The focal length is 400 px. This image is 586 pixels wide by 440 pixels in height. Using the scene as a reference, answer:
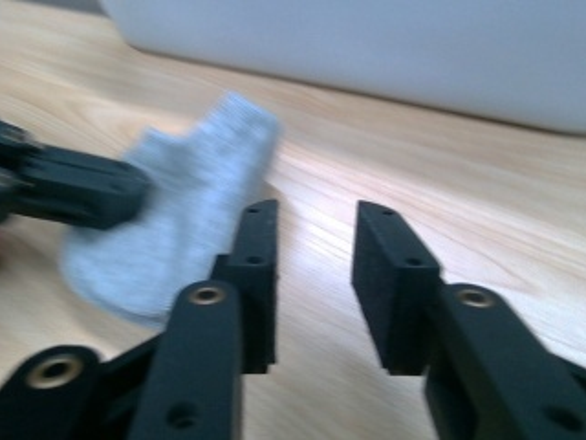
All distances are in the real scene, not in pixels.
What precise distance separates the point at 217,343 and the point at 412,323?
0.039 m

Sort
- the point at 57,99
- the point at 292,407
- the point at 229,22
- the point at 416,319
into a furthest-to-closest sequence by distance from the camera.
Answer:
the point at 57,99 → the point at 229,22 → the point at 292,407 → the point at 416,319

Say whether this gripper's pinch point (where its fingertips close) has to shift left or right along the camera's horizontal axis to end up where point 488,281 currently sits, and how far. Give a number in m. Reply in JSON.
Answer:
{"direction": "right", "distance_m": 0.060}

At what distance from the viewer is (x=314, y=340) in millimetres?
132

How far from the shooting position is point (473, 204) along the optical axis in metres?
0.154

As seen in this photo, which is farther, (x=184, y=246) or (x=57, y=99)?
(x=57, y=99)

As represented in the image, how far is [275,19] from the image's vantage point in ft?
0.599

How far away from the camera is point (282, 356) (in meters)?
0.130

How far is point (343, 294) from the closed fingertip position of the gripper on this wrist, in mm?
36

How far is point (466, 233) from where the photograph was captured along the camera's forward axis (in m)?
0.147

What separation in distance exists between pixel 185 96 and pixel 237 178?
116 mm

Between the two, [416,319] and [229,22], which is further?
[229,22]

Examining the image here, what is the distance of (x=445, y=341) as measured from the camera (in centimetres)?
6.6

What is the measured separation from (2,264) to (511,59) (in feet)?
0.731

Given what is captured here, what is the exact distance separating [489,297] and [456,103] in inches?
5.08

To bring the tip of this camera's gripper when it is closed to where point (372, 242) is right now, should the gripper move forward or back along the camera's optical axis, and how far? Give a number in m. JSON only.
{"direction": "back", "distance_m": 0.028}

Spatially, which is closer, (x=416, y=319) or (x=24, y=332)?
(x=416, y=319)

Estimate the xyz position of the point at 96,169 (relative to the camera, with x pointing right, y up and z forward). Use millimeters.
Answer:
(-72, 18, 142)

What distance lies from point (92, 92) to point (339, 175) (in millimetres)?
164

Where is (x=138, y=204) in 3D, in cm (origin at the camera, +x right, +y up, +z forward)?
(-5.7, 0.6, 14.5)

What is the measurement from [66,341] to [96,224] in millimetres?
45

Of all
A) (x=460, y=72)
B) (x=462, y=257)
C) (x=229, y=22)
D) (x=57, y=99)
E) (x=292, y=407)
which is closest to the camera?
(x=292, y=407)

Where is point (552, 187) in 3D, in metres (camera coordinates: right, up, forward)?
(0.099, 0.012, 0.154)

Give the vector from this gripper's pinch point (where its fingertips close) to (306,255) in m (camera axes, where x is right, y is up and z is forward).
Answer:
(-0.001, -0.007, 0.039)

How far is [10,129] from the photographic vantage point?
13.8 centimetres

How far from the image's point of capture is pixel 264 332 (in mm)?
73

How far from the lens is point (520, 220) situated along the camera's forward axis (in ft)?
0.485
